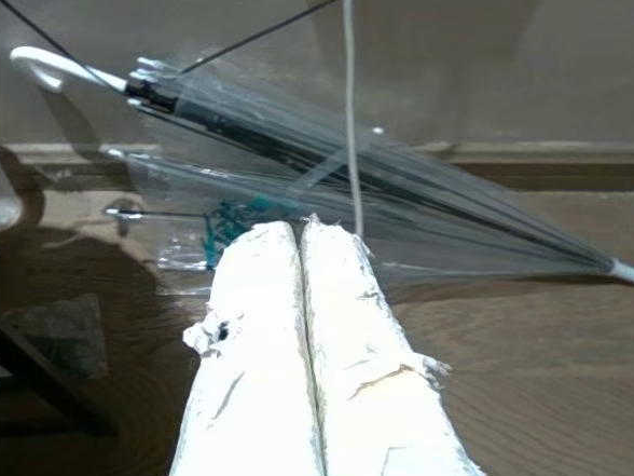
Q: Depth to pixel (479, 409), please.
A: 73.8 cm, roughly.
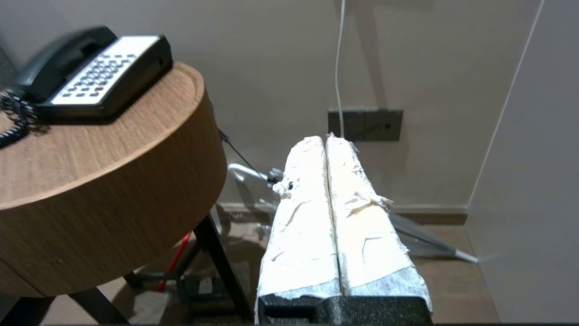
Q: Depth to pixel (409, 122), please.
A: 72.7 cm, roughly.
